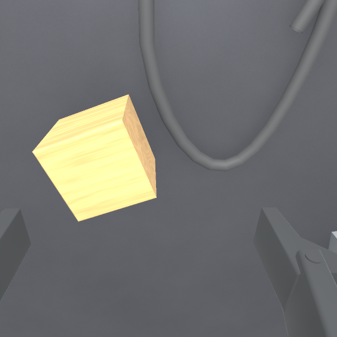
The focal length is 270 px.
### Who's farther from the camera here, the cube located at [100, 159] or the point at [20, 205]?
[A] the cube located at [100, 159] [B] the point at [20, 205]
[B] the point at [20, 205]

### Who's farther from the camera here, the point at [267, 185] or the point at [248, 305]?
[A] the point at [248, 305] [B] the point at [267, 185]
[A] the point at [248, 305]

### Who's farther from the camera here, the point at [205, 49] or the point at [240, 314]?
[A] the point at [205, 49] [B] the point at [240, 314]
[B] the point at [240, 314]

### Who's farther from the camera here, the point at [313, 87] or the point at [63, 224]?
[A] the point at [313, 87] [B] the point at [63, 224]
[B] the point at [63, 224]

### how far is the point at [240, 314] from the cube located at [100, 159] in real life
[A] 0.197 metres [B] 0.048 metres [C] 0.097 metres [D] 0.398 metres
[A] 0.197 metres

### I want to know how far the point at [313, 87] is from the point at [205, 49].
[A] 0.014 metres [B] 0.117 metres [C] 0.029 metres [D] 0.058 metres
[D] 0.058 metres

